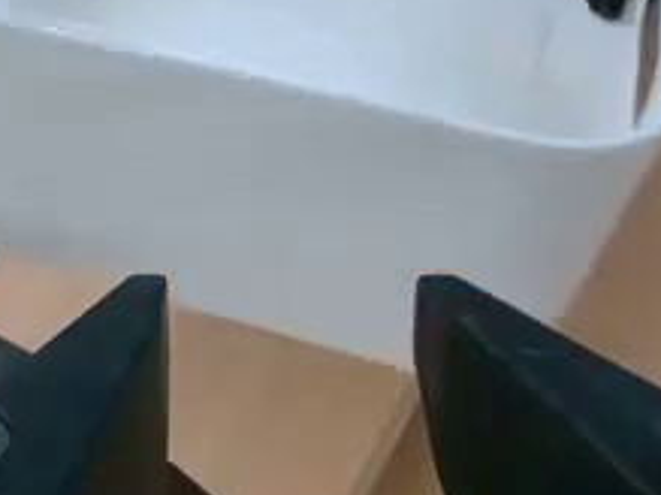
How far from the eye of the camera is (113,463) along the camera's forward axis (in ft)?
0.235

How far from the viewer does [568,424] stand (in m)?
0.073

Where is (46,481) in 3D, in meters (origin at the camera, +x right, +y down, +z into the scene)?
(-0.018, 0.015, 0.061)

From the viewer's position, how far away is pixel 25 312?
404 mm

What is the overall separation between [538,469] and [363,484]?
9.64 inches

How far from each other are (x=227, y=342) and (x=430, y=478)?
0.085 metres

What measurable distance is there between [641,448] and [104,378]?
38mm

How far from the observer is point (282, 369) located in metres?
0.346

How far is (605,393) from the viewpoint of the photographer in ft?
0.253

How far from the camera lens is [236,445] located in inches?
13.25

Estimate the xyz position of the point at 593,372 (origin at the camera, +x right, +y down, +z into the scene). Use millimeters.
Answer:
(20, 9, 81)

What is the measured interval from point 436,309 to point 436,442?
0.014 metres

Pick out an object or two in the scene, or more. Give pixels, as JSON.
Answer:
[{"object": "end wall", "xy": [641, 31]}]

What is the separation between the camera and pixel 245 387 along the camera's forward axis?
34.8 centimetres

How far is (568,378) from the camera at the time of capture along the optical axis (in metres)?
0.079
